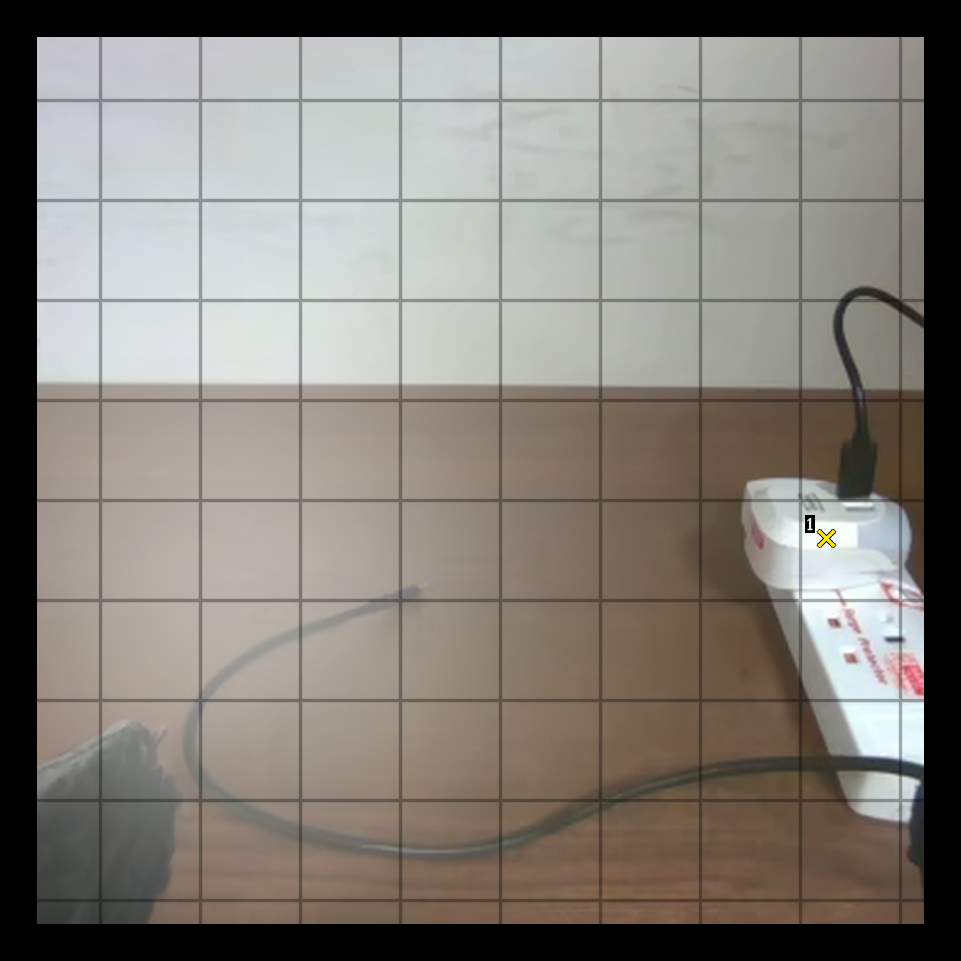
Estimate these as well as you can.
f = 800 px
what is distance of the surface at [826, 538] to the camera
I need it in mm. Roughly 356 millimeters
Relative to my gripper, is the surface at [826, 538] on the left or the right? Right
